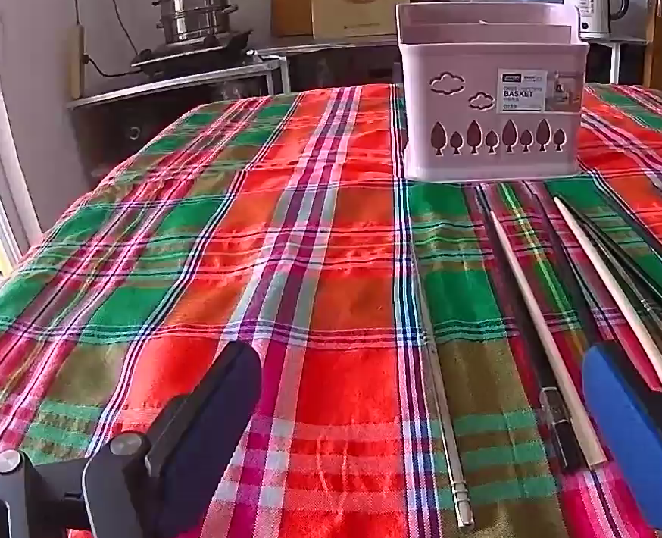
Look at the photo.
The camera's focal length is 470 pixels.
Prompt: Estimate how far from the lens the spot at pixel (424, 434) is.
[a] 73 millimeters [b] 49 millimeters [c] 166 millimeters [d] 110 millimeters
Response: c

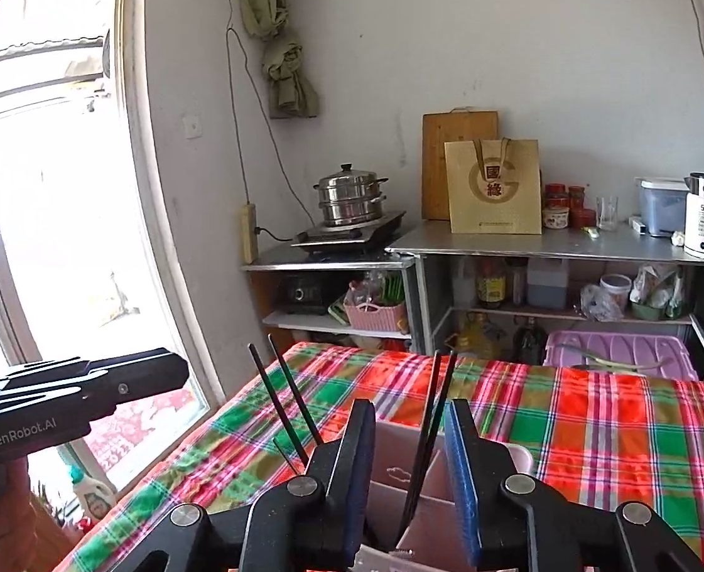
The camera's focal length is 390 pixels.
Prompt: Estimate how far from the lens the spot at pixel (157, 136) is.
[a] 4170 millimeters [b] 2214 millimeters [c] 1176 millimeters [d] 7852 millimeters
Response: c

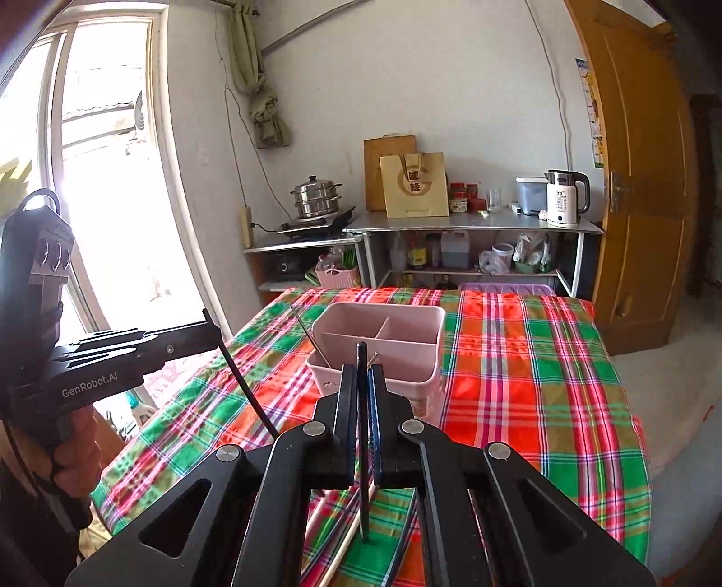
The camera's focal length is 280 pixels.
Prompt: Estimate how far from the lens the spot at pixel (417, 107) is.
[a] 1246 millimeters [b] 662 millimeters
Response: a

